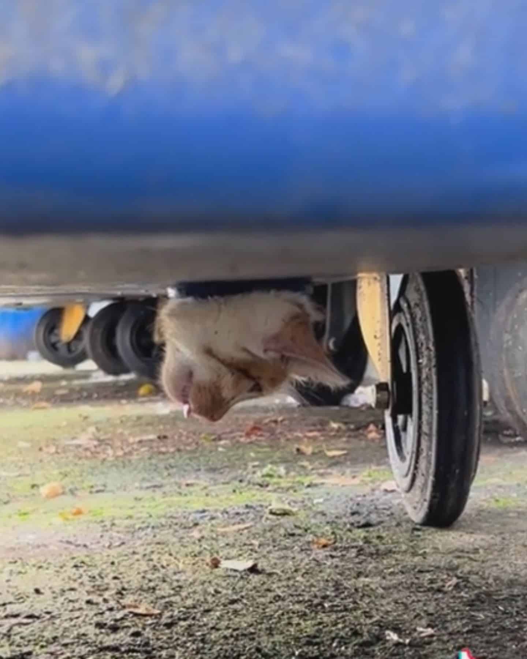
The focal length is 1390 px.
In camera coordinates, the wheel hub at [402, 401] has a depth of 108.8 cm.
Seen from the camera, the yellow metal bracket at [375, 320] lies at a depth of 111.7 cm.
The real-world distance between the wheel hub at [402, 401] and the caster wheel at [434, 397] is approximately 7.3 cm.
